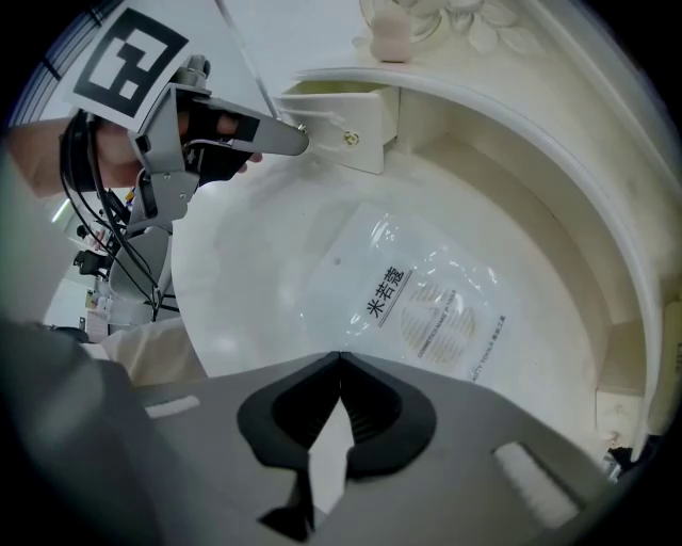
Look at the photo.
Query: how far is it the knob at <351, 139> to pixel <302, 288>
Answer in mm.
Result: 139 millimetres
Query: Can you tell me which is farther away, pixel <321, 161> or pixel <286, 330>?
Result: Pixel <321, 161>
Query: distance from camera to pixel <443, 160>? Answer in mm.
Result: 139 millimetres
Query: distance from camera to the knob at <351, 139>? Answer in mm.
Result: 122 millimetres
